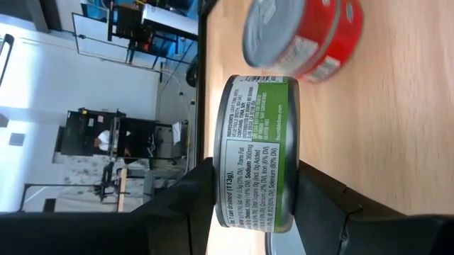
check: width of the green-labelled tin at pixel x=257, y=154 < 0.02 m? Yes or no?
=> no
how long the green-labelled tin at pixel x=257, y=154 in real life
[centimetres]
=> 6.3 cm
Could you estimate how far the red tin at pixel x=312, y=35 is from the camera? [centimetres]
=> 16.1 cm
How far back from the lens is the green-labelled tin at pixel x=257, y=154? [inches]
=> 3.3 in
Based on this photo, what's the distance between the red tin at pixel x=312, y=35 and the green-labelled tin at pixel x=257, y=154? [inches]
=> 4.7 in
